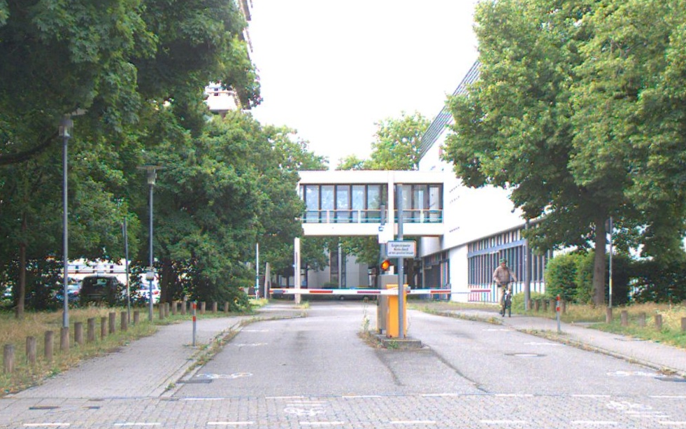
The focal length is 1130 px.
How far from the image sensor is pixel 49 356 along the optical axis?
748 inches

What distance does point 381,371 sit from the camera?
17672mm

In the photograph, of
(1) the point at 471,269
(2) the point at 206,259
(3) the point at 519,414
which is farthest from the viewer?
(1) the point at 471,269

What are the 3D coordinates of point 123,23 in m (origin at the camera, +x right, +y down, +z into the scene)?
(-3.18, -2.63, 16.35)

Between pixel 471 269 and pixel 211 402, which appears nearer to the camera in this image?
pixel 211 402

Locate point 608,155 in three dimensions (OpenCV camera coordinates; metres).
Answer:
(7.16, -1.50, 31.15)

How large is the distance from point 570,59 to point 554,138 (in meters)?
4.15

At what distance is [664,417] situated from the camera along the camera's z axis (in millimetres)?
12820

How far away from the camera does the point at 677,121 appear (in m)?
28.8

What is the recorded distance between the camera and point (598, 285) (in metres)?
37.6

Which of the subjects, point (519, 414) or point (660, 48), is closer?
point (519, 414)

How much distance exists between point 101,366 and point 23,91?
5.94 metres

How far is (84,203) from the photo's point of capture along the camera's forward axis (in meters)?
35.5

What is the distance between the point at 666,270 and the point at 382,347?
2118 centimetres

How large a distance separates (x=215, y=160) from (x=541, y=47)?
14442 millimetres

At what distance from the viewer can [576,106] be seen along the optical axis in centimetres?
3311

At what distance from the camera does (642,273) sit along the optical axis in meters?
40.9

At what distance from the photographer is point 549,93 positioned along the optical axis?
34938 millimetres

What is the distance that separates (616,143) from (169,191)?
18.6 meters

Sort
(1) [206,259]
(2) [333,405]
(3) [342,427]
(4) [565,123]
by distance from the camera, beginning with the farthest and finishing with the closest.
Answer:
(1) [206,259], (4) [565,123], (2) [333,405], (3) [342,427]

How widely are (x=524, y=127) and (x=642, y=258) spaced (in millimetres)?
9654

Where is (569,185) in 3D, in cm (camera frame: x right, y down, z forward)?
(742, -88, 3759)

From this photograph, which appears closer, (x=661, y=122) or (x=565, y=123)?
(x=661, y=122)
